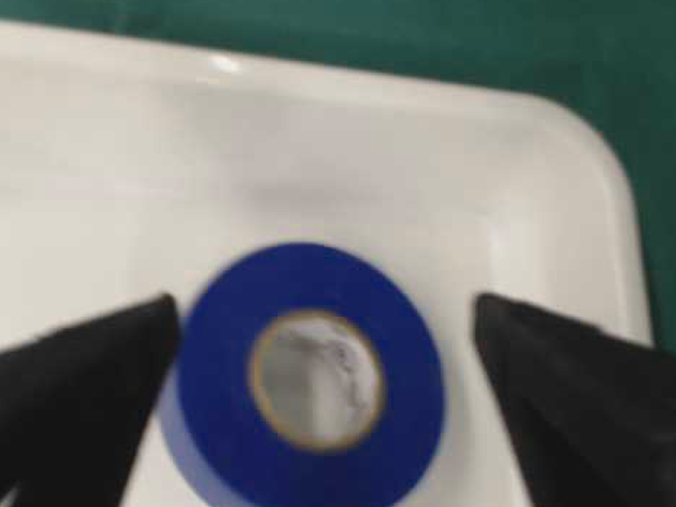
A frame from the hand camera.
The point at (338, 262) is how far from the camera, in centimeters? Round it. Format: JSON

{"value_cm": 25}

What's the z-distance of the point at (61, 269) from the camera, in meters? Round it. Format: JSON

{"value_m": 0.25}

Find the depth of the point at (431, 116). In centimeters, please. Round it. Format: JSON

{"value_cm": 26}

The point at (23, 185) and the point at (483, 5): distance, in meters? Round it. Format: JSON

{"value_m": 0.17}

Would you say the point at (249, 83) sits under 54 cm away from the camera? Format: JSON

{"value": true}

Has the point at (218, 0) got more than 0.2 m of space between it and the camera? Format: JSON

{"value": true}

